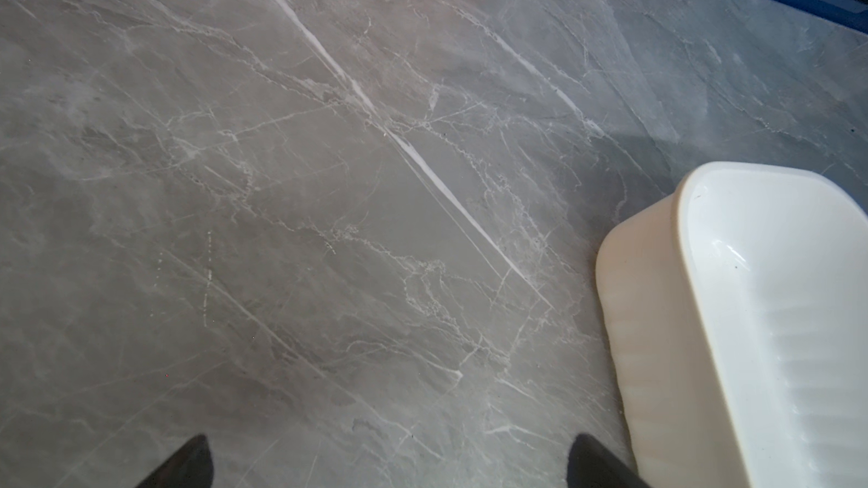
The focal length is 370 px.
The white bin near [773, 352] sits 304 millimetres from the gripper's fingertips.
